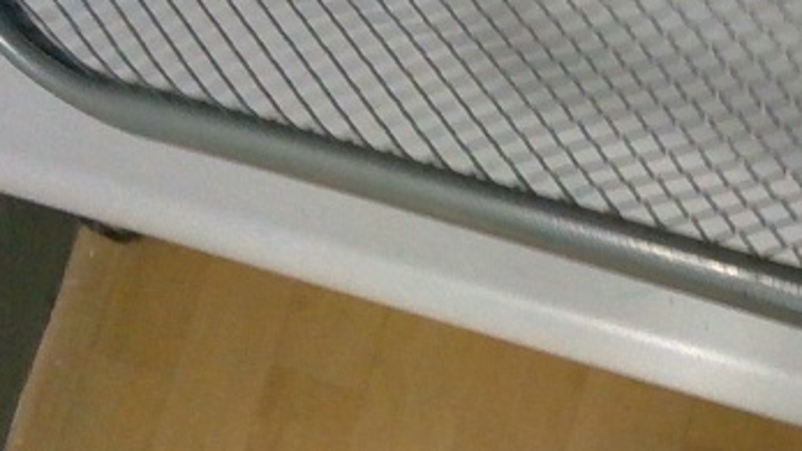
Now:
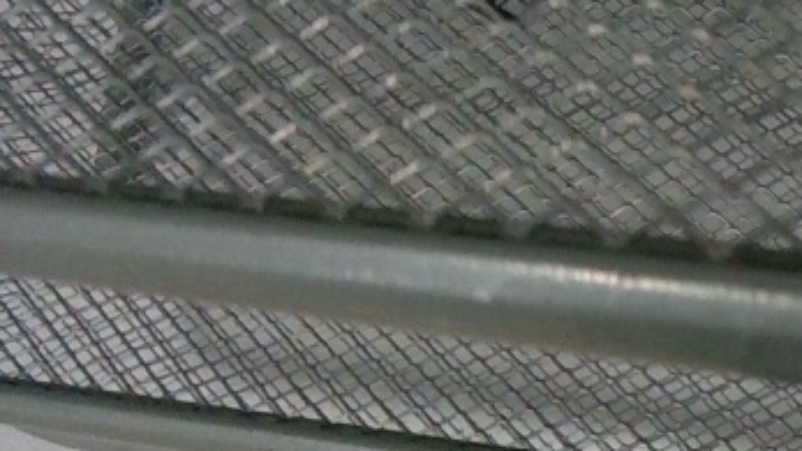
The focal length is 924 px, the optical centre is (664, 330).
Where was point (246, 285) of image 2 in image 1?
moved
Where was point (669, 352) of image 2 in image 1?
moved
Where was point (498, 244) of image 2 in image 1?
moved
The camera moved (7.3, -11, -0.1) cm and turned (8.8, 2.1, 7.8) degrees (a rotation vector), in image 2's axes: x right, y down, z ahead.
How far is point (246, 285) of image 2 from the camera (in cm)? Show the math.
Same point in image 1: it moved, so can't triangulate
Depth by eye ≈ 8.4 cm
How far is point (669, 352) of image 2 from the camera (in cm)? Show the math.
Same point in image 1: it moved, so can't triangulate
Depth by eye ≈ 8.0 cm
